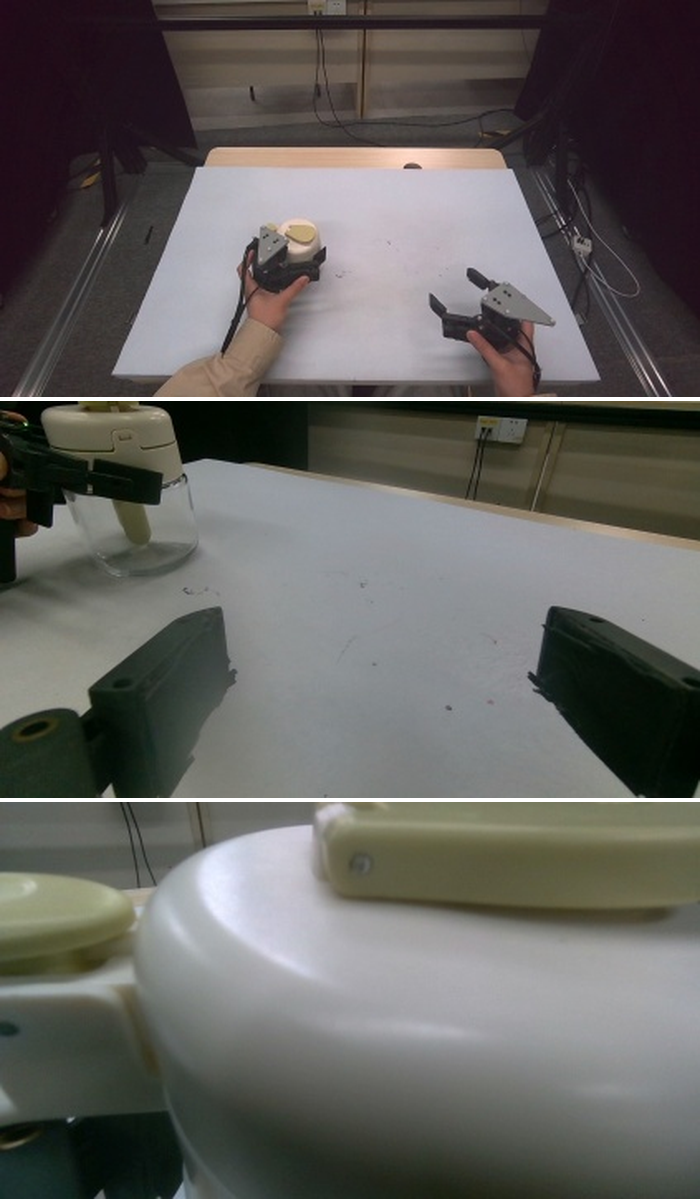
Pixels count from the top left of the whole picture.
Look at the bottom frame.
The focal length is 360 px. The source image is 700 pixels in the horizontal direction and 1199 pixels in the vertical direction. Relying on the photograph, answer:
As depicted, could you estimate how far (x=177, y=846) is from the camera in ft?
4.086

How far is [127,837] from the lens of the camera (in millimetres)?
1140

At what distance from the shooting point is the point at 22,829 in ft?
3.263

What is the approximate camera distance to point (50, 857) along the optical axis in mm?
1056

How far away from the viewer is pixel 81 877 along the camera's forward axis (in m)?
1.120

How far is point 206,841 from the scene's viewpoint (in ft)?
4.231

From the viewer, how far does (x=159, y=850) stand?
47.96 inches
